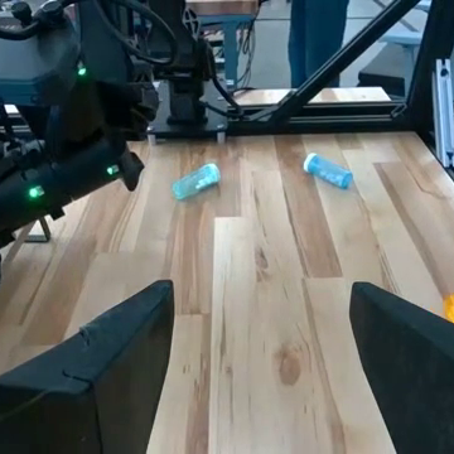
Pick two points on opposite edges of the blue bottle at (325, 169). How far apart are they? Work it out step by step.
True size: about 6.6 cm
Opposite edges: (305, 159), (349, 181)
Size in pixels = sqrt((349 - 305)^2 + (181 - 159)^2) = 49 px
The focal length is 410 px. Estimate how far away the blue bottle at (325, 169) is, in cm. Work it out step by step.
Distance = focal length * true size / size in pixels = 410 * 6.6 / 49 = 55.2 cm
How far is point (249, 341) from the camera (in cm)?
35.7
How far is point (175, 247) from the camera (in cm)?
45.2
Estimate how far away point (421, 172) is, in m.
0.553
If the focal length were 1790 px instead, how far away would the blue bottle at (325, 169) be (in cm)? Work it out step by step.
Distance = focal length * true size / size in pixels = 1790 * 6.6 / 49 = 241.1 cm
